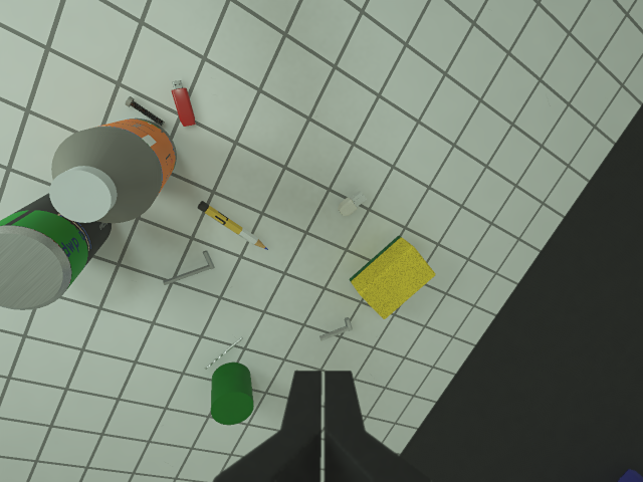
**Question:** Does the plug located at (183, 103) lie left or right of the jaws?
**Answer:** left

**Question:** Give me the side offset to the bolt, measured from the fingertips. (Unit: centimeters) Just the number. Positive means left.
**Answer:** +16.9

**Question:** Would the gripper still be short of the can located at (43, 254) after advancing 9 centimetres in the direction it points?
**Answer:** Yes

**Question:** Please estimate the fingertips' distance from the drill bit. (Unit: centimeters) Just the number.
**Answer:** 36.4

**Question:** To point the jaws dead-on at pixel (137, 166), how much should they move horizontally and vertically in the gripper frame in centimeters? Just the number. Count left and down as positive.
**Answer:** [+12.3, -6.6]

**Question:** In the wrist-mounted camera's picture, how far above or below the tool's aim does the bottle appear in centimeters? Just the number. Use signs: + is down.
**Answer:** -6.5

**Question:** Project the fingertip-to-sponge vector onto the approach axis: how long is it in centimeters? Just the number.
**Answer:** 30.1

